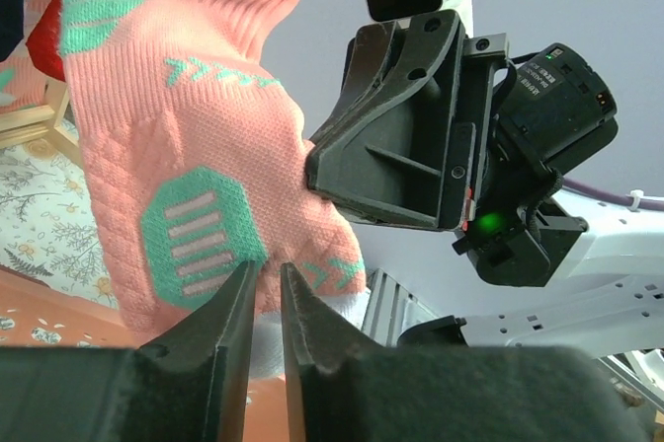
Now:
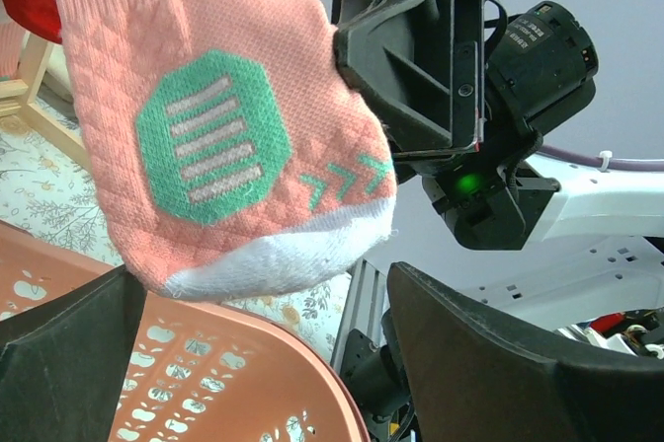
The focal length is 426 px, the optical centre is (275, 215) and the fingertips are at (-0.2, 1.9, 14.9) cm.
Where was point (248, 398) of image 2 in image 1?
[256, 432]
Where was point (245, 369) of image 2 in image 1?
[252, 406]
